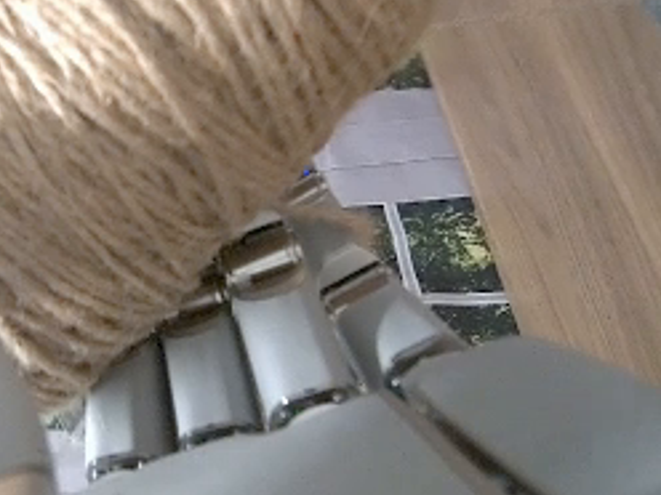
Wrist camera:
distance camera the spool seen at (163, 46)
It's roughly 8.3 cm from the lens.
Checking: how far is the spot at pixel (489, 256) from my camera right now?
Somewhere near 68.1 cm.
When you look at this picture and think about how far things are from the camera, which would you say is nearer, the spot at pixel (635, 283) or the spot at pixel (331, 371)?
The spot at pixel (331, 371) is nearer the lens.
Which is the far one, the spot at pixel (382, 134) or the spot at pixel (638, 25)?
Looks like the spot at pixel (382, 134).
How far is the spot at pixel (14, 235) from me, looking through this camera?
The spot at pixel (14, 235) sits about 8.2 cm away.
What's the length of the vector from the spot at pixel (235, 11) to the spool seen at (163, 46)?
About 1.1 cm.
